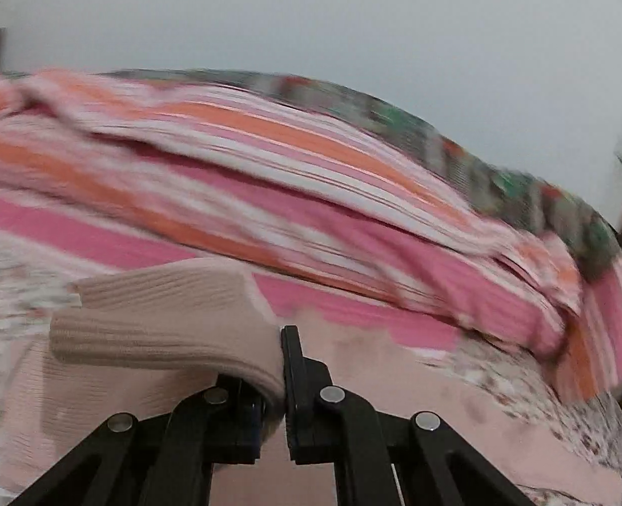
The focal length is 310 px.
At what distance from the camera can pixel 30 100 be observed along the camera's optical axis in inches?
10.56

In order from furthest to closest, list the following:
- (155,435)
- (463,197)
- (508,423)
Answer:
1. (463,197)
2. (508,423)
3. (155,435)

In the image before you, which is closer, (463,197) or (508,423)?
(508,423)

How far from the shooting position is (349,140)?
1.254ft

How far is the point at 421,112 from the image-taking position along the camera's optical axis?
0.535 meters

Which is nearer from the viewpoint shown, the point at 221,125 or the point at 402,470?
the point at 402,470

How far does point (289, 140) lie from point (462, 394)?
392 millimetres

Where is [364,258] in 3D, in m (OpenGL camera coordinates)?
(0.066, -0.006, -0.379)

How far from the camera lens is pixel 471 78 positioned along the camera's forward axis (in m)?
0.528

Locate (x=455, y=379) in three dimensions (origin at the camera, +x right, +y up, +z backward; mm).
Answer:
(207, -172, -372)

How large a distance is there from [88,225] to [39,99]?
215 mm

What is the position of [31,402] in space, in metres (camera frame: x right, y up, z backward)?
(-0.205, -0.114, -0.138)

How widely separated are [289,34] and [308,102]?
253 mm

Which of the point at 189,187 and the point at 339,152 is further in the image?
the point at 339,152

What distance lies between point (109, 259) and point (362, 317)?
1.060 feet

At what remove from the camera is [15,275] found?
0.724 feet

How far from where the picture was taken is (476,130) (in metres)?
0.545

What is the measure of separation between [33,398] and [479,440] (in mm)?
451

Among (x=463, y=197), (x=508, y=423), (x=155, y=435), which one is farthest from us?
(x=463, y=197)

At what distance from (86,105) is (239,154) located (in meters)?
0.224

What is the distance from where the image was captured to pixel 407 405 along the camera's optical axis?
0.970 feet

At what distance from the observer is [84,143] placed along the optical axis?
293mm

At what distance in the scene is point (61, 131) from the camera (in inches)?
11.19
